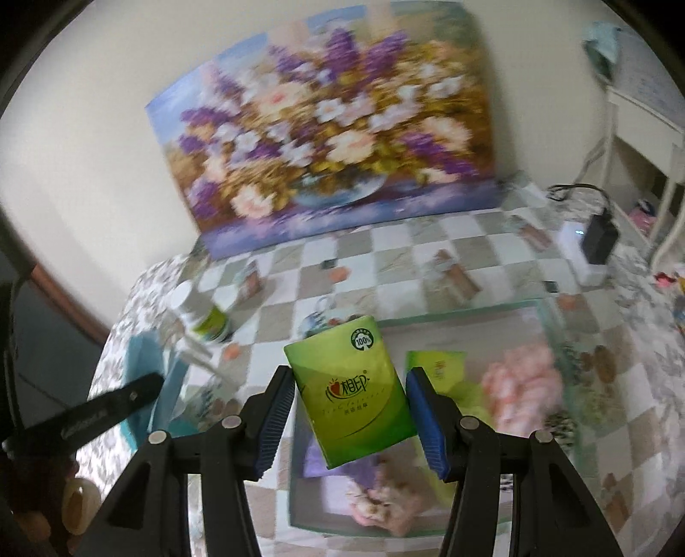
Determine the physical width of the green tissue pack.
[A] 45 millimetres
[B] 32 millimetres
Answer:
[A] 45 millimetres
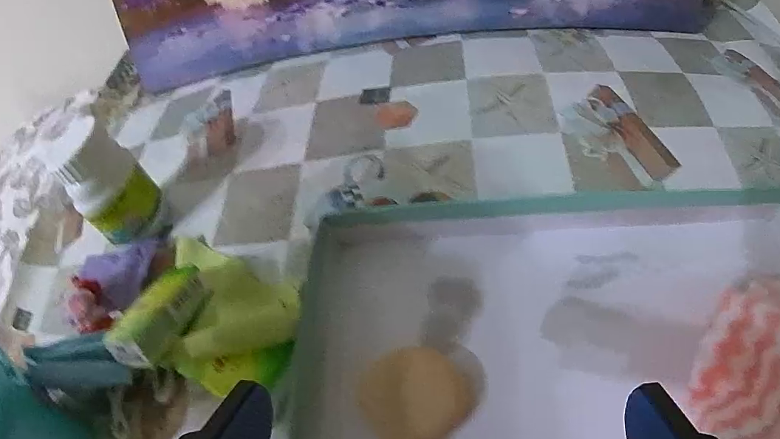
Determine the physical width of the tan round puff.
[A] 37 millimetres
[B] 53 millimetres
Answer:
[B] 53 millimetres
